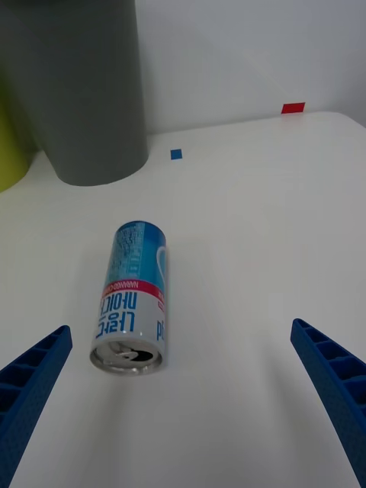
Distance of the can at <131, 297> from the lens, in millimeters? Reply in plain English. The can at <131, 297> appears at a camera distance of 223 millimeters.
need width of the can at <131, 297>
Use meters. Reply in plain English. In reality, the can at <131, 297> is 0.051 meters wide.
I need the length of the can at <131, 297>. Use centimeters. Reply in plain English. The object referred to as the can at <131, 297> is roughly 13.5 centimeters long.
